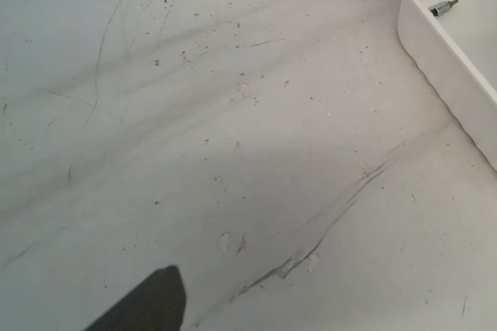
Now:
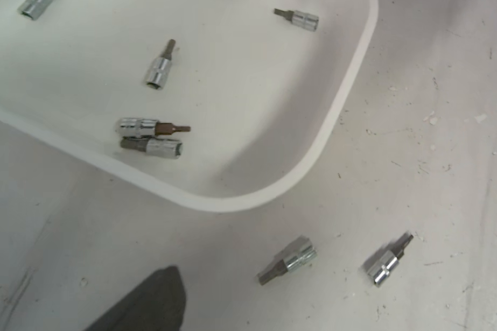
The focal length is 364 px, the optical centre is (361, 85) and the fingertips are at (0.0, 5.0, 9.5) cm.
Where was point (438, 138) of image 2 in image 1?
out of view
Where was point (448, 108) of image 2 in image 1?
out of view
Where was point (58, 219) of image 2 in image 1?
[408, 146]
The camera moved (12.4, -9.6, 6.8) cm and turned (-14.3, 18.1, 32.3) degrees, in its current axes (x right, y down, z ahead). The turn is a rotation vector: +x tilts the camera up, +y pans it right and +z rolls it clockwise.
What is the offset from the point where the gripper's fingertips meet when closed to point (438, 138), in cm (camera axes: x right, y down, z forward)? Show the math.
Same point in image 1: out of view, so can't triangulate
Depth by eye ≈ 25.7 cm
Right of the camera ≈ 5.4 cm
Down from the camera ≈ 3.5 cm
Offset = (right, down, depth) − fingertips = (5.4, 3.5, 25.7) − (0.0, 5.0, 9.5) = (5.4, -1.5, 16.2) cm
Is that point where the fingertips would close? no
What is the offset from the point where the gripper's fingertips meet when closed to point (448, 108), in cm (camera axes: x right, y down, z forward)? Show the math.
Same point in image 1: out of view, so can't triangulate
Depth by eye ≈ 26.7 cm
Right of the camera = (x − centre x) × depth / focal length = (448 − 361) × 26.7 / 364 = 6.4 cm
Down from the camera = (y − centre y) × depth / focal length = (108 − 85) × 26.7 / 364 = 1.7 cm
Offset = (right, down, depth) − fingertips = (6.4, 1.7, 26.7) − (0.0, 5.0, 9.5) = (6.4, -3.3, 17.2) cm
Is that point where the fingertips would close? no
